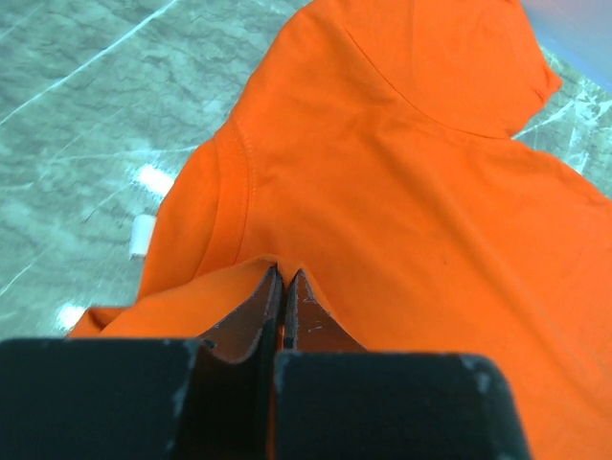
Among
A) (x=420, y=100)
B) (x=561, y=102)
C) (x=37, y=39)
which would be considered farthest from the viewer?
(x=561, y=102)

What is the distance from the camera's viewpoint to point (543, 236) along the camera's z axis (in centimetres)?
31.1

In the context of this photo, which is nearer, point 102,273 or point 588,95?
point 102,273

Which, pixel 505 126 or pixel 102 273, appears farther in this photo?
pixel 505 126

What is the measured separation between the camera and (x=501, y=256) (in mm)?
302

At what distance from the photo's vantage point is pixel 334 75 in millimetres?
267

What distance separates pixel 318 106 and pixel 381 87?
0.052m

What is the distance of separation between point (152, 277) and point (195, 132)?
0.328ft

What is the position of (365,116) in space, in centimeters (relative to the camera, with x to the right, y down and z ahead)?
(4.3, -8.3, 27.3)

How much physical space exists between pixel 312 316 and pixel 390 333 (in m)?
0.204

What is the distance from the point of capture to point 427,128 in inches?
11.20

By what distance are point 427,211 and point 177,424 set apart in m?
0.275

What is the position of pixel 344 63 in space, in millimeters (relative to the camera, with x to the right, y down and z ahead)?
(27, -119, 268)

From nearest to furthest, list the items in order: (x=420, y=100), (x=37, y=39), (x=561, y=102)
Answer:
(x=37, y=39), (x=420, y=100), (x=561, y=102)

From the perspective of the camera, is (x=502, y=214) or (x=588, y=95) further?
(x=588, y=95)

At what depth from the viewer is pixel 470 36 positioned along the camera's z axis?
0.957 feet

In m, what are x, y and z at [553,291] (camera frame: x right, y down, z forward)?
(0.209, 0.052, 0.314)

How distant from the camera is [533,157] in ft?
0.989

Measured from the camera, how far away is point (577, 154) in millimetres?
320

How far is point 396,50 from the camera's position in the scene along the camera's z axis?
278 millimetres

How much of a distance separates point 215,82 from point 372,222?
0.147 metres

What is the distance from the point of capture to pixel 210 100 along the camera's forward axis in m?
0.255

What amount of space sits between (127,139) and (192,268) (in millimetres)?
95
